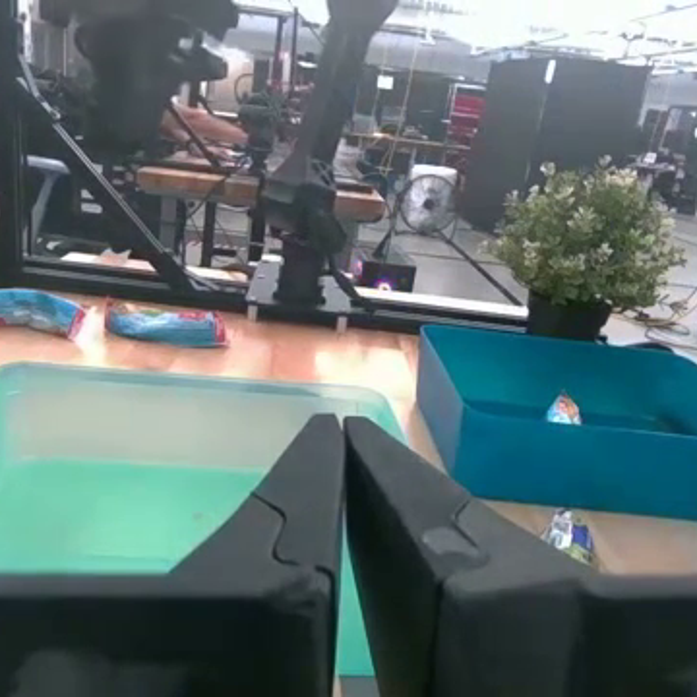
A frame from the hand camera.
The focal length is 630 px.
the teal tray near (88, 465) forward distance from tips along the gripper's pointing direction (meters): 0.28
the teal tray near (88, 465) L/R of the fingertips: left
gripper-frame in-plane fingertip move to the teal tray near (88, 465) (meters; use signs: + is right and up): (-0.15, -0.17)
